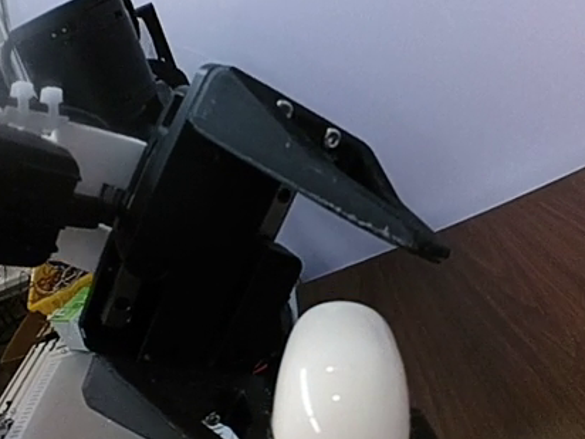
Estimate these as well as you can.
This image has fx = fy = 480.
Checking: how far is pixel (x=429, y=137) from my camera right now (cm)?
I'd estimate 73.6 cm.

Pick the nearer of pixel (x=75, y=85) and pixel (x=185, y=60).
Pixel (x=75, y=85) is closer to the camera.

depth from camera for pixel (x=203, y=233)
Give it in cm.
About 15.9 cm from the camera.

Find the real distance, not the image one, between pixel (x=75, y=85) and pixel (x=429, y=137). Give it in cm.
It's about 63.8 cm.

